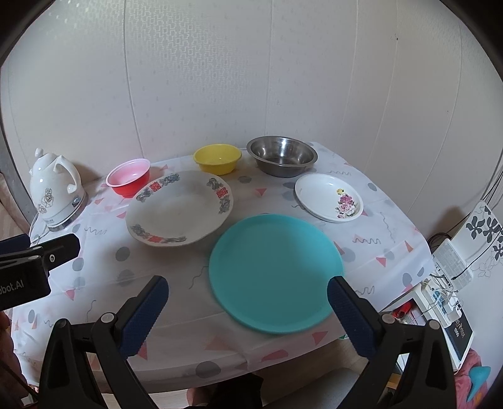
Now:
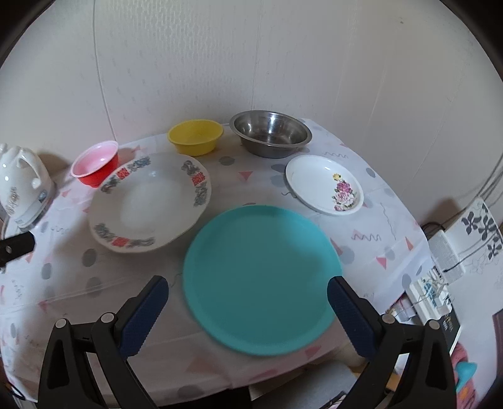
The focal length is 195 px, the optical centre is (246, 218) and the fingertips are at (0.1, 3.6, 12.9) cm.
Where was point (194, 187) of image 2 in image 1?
[218, 199]
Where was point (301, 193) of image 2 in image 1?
[309, 205]
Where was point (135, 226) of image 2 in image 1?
[167, 228]
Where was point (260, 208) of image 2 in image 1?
[272, 217]
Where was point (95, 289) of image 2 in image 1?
[127, 279]
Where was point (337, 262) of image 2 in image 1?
[339, 261]
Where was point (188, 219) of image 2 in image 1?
[214, 223]
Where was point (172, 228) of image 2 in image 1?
[201, 230]
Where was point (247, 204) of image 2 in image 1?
[262, 214]
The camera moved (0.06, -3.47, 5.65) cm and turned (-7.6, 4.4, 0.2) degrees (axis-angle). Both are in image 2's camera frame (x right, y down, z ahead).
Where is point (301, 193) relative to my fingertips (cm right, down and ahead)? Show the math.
In image 1: (309, 205)
Lens distortion: small
Without the rotation = (309, 205) rotated by (7.6, -4.4, -0.2) degrees = (294, 179)
Shift in y = 179 - 193 = -14 px
Pixels from centre = 179 - 218 = -39 px
Depth = (focal length * move down - pixels from centre * move ahead) / shift = (195 * (-3.47) - (-39) * 5.65) / (-14) = (-676.65 - (-220.35)) / (-14) = -456.3 / (-14) = 32.6 cm
Right of the camera ~ 9.6 cm
Down from the camera ~ -4.4 cm
From the fingertips = (right, down, depth) - fingertips = (9.6, -4.4, 32.6) - (0.1, 3.6, 12.9) = (9.5, -8.0, 19.7) cm
If I closed now, would that point be between the fingertips? no
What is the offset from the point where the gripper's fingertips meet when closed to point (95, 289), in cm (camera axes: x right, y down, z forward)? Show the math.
In image 1: (127, 279)
Lens distortion: too large to triangulate
Depth ~ 19.4 cm
Right of the camera ~ -20.8 cm
Down from the camera ~ 9.8 cm
From the fingertips = (right, down, depth) - fingertips = (-20.8, 9.8, 19.4) - (0.1, 3.6, 12.9) = (-20.9, 6.2, 6.5) cm
If I closed now, would that point be between the fingertips? no
